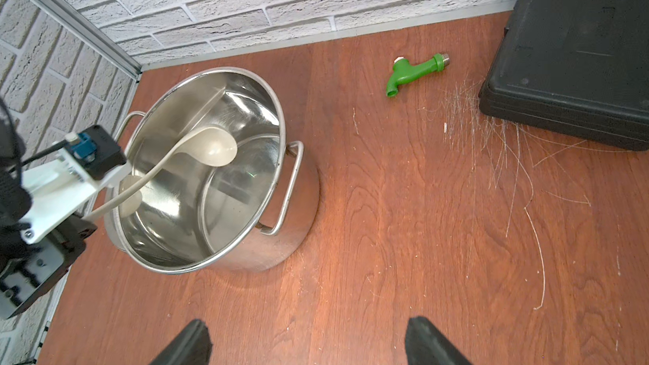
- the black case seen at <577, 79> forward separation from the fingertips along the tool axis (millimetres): 281
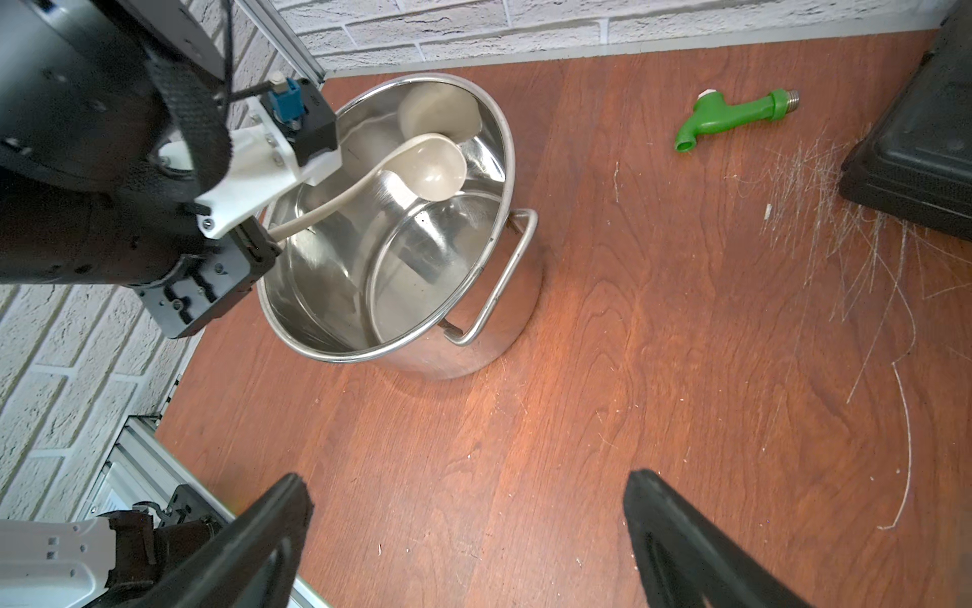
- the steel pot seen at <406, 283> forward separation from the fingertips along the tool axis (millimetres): 359
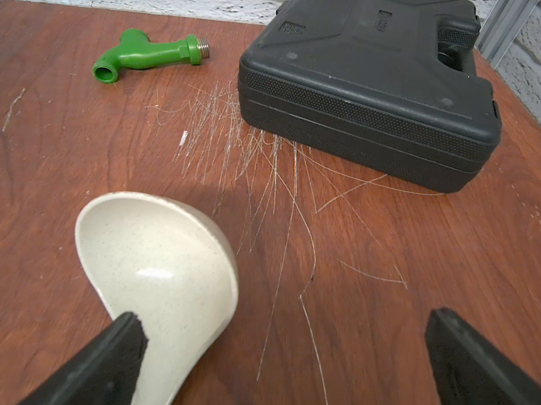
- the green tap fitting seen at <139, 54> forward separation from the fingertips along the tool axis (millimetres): 229
